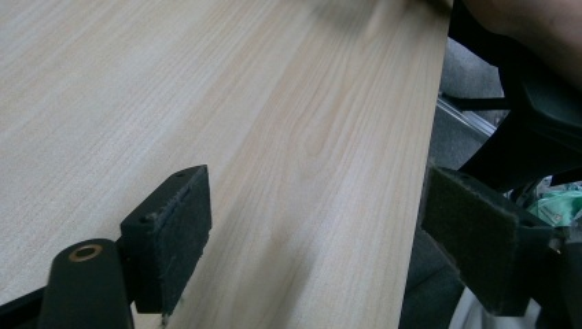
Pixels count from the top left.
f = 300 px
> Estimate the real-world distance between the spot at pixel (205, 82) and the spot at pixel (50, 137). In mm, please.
Between the spot at pixel (205, 82) and the spot at pixel (50, 137), the distance is 73 mm.
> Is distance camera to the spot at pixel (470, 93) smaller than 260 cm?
yes
